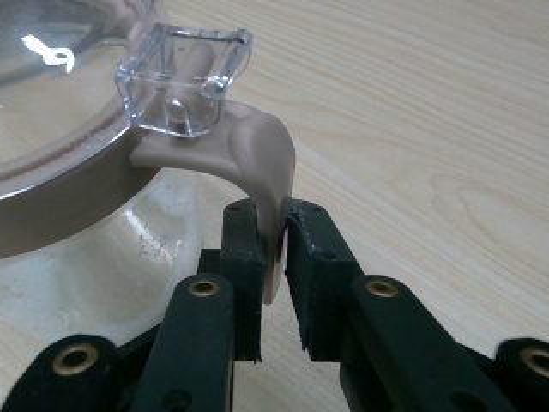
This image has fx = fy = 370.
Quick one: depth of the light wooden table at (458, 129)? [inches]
8.2 in.

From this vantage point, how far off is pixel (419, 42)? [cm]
25.4 cm.

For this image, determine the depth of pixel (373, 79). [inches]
8.9 in.

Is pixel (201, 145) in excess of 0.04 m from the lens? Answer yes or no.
Yes.

